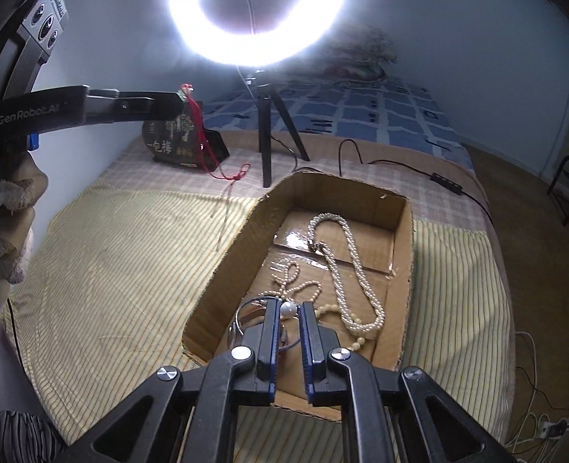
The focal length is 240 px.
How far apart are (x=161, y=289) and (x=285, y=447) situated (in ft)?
0.796

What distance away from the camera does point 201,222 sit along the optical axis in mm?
361

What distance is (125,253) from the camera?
1.096 feet

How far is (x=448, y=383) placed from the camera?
17.1 cm

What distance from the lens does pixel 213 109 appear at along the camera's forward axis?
84.4cm

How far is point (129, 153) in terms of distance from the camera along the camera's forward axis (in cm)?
60.7

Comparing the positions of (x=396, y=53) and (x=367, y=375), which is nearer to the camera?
(x=367, y=375)

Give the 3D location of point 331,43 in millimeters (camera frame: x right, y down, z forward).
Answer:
(198, -812, 783)

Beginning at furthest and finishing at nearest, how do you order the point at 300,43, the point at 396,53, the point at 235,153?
1. the point at 396,53
2. the point at 235,153
3. the point at 300,43

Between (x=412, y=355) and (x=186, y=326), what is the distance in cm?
22.6

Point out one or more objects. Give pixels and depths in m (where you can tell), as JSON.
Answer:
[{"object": "thin bracelets", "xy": [244, 319]}, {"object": "ring light", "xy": [256, 16]}, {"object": "green pendant", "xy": [182, 97], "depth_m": 0.129}]

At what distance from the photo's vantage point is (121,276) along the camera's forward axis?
30.6 cm

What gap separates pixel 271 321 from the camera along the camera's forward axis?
9.9 centimetres

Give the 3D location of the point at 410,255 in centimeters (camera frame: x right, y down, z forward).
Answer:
(12.8, 2.3, 21.9)

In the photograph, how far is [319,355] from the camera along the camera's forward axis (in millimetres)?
77

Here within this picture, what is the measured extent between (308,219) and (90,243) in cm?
42.0

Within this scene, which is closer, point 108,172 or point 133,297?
point 133,297

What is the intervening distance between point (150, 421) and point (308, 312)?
8.1 centimetres
